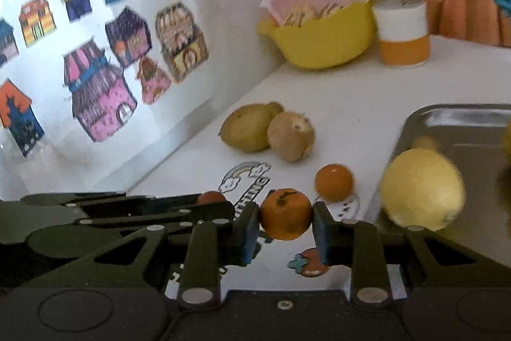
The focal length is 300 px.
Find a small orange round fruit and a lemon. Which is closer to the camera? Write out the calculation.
Small orange round fruit: at (285, 211), depth ~ 13.6 cm
Lemon: at (422, 191), depth ~ 17.2 cm
Depths: 13.6 < 17.2
Closer to the camera: small orange round fruit
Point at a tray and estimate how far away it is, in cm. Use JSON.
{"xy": [509, 243], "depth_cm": 15.4}
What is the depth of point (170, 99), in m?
0.376
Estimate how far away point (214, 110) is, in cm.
45.9
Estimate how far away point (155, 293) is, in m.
0.053
